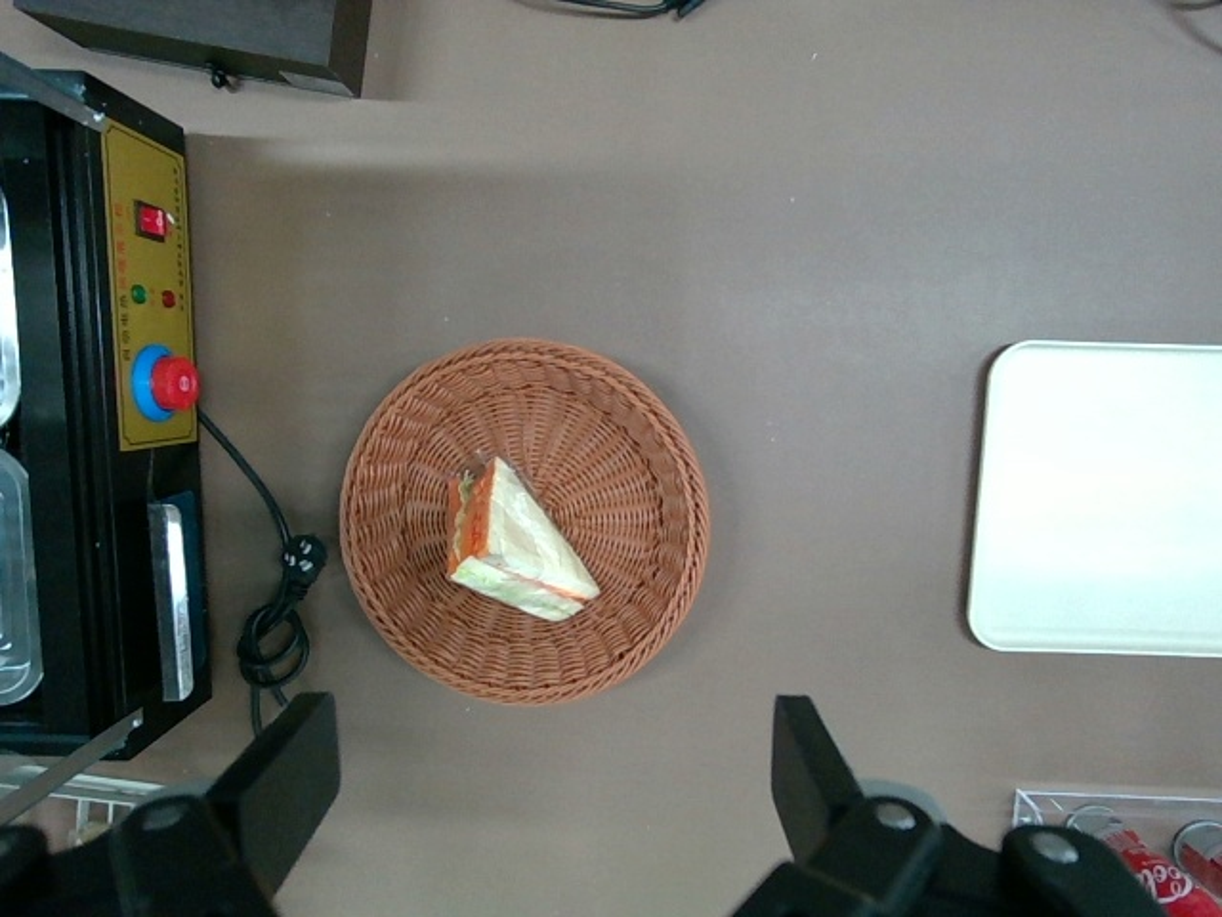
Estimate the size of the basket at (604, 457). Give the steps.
True size ~ 28.7 cm
Edge pixels: (343, 509), (707, 535)
Size in pixels = sqrt((707 - 343)**2 + (535 - 509)**2) = 365 px
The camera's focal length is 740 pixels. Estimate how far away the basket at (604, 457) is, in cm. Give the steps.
Depth = focal length * true size / size in pixels = 740 * 28.7 / 365 = 58.2 cm
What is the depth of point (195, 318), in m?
0.621
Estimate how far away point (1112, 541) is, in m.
0.629
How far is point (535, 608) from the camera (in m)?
0.591
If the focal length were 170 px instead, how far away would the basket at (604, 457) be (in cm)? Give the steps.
Depth = focal length * true size / size in pixels = 170 * 28.7 / 365 = 13.4 cm
